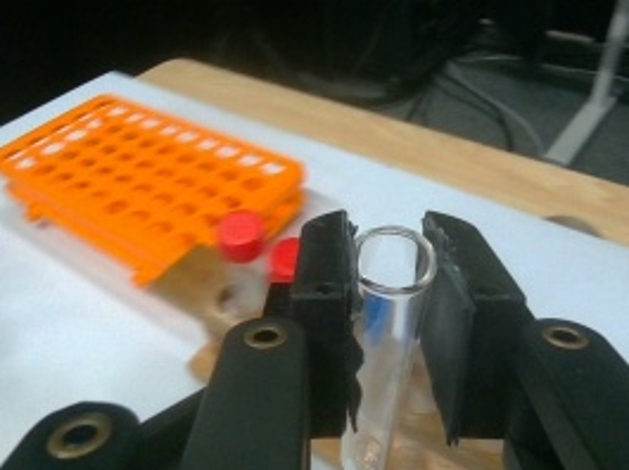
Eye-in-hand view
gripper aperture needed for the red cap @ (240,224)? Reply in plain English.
About 0.7 inches, judging by the image.

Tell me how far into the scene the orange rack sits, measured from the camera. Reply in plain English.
It's about 15.1 inches away.

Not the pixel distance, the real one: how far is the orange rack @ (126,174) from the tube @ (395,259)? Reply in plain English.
Roughly 13.6 inches.

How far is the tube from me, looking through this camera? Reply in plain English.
The tube sits about 3.2 inches away.

